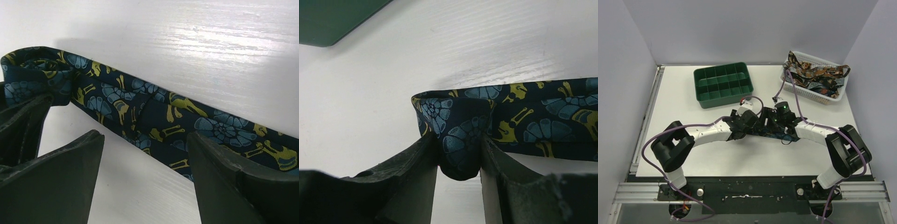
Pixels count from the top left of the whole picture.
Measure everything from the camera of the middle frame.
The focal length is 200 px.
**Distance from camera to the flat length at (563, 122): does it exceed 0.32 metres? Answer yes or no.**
No

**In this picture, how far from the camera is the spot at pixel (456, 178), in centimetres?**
12.4

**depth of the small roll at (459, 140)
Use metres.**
0.120

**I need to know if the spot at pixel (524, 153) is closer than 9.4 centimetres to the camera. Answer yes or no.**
No

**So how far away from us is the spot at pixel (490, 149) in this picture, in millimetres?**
105

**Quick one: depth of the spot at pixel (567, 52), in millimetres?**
153

